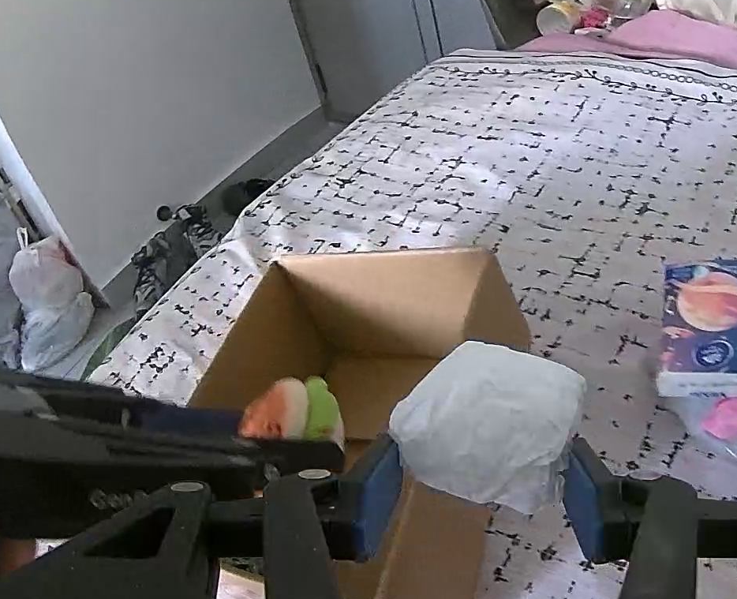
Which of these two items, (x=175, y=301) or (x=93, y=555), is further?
(x=175, y=301)

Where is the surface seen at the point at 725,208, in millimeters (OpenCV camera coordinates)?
(287, -76, 412)

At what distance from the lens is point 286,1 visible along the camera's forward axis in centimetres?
166.4

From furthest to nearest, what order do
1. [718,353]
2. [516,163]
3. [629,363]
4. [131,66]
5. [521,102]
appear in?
[131,66], [521,102], [516,163], [629,363], [718,353]

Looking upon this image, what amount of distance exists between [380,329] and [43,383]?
247 millimetres

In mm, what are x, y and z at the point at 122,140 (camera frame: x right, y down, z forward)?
(-661, -410, 1422)

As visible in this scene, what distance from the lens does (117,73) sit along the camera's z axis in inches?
53.10

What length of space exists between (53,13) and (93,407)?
54.00 inches

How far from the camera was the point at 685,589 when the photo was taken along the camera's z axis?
5.5 cm

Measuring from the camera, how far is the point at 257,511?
0.09 m

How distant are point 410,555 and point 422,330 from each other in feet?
0.62

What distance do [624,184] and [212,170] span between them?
4.553ft

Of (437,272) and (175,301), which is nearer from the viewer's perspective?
(437,272)

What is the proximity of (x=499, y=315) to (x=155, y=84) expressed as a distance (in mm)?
1431

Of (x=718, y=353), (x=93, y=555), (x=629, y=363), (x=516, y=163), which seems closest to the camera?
(x=93, y=555)

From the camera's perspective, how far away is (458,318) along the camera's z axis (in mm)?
365

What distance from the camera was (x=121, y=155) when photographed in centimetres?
142.9

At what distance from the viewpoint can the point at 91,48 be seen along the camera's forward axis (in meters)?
1.26

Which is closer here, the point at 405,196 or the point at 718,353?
the point at 718,353

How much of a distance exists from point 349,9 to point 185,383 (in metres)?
1.41

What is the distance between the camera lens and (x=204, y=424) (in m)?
0.22

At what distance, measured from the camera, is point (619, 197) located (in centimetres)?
48.1

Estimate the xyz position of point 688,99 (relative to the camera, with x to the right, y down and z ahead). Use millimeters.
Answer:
(345, -226, 556)
